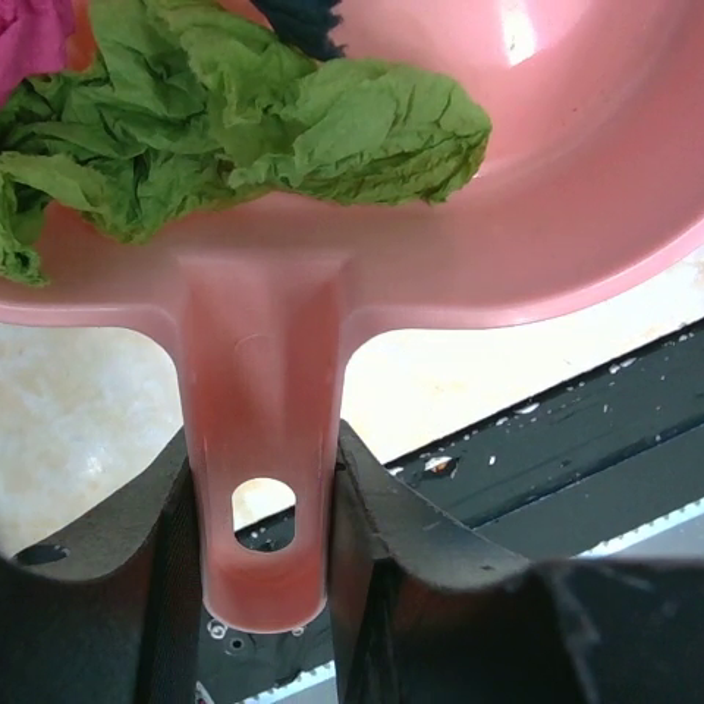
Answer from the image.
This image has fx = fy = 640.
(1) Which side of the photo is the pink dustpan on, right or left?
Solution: right
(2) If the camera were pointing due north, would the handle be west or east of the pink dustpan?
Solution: west
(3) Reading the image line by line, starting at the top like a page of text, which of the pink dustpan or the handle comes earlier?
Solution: the pink dustpan
